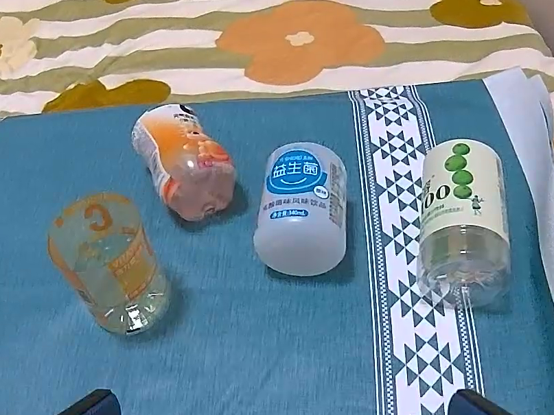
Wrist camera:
In terms of distance to the camera, between the flowered blanket at (x=281, y=14) and the blue label at (x=297, y=172) the larger belongs to the flowered blanket.
